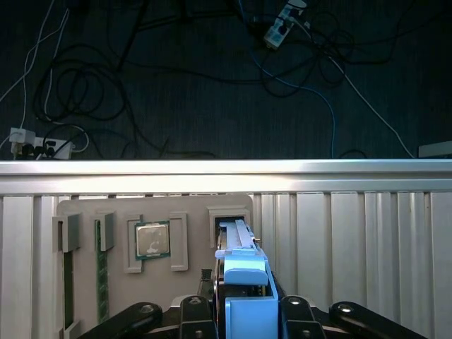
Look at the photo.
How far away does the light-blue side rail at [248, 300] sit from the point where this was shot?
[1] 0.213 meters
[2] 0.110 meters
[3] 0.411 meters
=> [2]
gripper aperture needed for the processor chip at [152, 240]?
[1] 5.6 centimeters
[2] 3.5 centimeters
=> [2]
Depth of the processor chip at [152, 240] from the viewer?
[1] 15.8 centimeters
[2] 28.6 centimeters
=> [2]
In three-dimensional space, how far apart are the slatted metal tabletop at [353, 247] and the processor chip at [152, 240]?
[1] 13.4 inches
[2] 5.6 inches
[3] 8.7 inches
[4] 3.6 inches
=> [3]
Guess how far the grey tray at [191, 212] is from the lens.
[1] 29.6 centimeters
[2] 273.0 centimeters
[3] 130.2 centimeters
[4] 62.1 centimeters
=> [1]
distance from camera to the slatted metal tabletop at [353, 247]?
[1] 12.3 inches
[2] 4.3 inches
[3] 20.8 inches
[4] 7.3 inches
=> [1]
